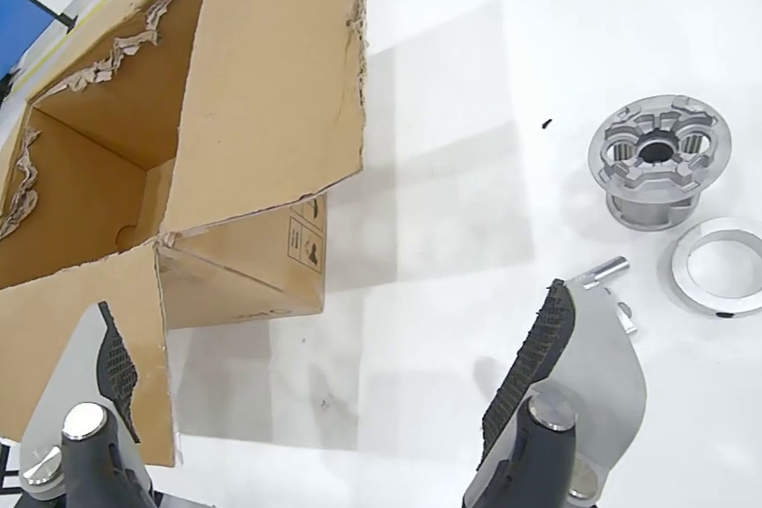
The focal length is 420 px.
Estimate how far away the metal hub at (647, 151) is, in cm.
19.9
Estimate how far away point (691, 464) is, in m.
0.19
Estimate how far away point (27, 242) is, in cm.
43.3
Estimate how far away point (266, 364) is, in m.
0.37
